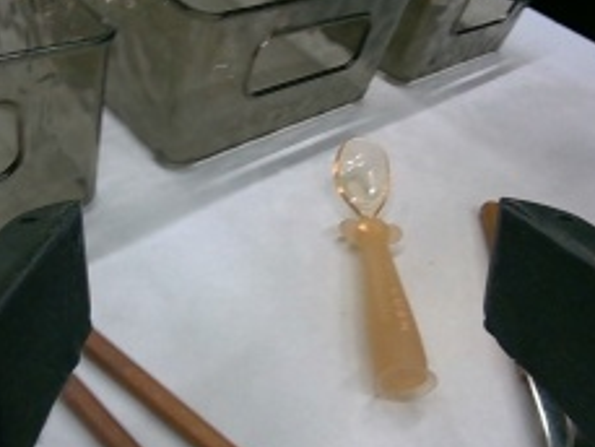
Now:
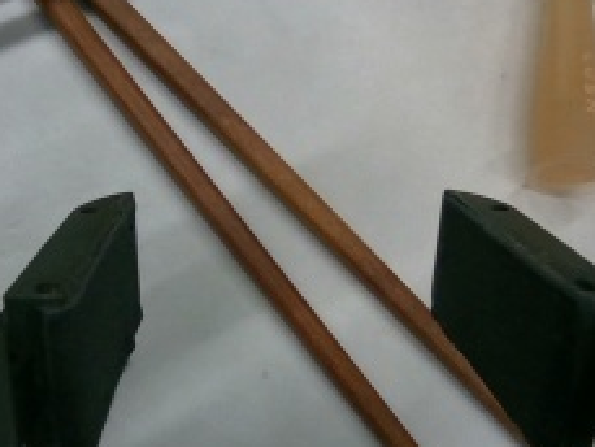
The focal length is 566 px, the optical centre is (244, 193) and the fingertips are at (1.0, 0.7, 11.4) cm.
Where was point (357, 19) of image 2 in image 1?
[225, 283]
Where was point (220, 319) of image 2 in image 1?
out of view
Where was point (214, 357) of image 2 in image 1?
out of view
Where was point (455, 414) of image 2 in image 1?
out of view
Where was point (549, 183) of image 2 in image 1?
[392, 390]
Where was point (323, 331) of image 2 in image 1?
out of view
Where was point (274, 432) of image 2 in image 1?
out of view
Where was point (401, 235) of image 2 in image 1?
out of view
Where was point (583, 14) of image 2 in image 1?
[386, 262]
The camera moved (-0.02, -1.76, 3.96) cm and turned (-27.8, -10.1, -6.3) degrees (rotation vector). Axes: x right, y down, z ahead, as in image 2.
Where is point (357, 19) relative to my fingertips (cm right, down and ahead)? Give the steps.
In image 1: (225, 283)
Lens distortion: small
Corrected for the turn = (225, 283) rotated by (27.8, 10.1, 6.3) degrees = (334, 3)
Shift in x = 334 - 357 = -23 px
Pixels from centre = 334 - 244 = 90 px
Depth = (focal length × move right - pixels from centre × move ahead) / shift = (566 × (-0.02) - 90 × 3.96) / (-23) = (-11.32 - 356.4) / (-23) = -367.72 / (-23) = 16.0 cm
Right of the camera = (x - centre x) × depth / focal length = (357 - 244) × 16.0 / 566 = 3.2 cm
Down from the camera = (y - centre y) × depth / focal length = (19 - 193) × 16.0 / 566 = -4.9 cm
From the fingertips = (right, down, depth) - fingertips = (3.2, -4.9, 16.0) - (1.0, 0.7, 11.4) = (2.2, -5.6, 4.6) cm
Between the fingers? no
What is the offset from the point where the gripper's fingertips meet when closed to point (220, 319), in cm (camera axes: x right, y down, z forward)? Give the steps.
In image 1: out of view, so can't triangulate
Depth ≈ 13.4 cm
Right of the camera = (x - centre x) × depth / focal length = (220 - 244) × 13.4 / 566 = -0.6 cm
Down from the camera = (y - centre y) × depth / focal length = (319 - 193) × 13.4 / 566 = 3.0 cm
From the fingertips = (right, down, depth) - fingertips = (-0.6, 3.0, 13.4) - (1.0, 0.7, 11.4) = (-1.6, 2.3, 2.0) cm
Between the fingers? no
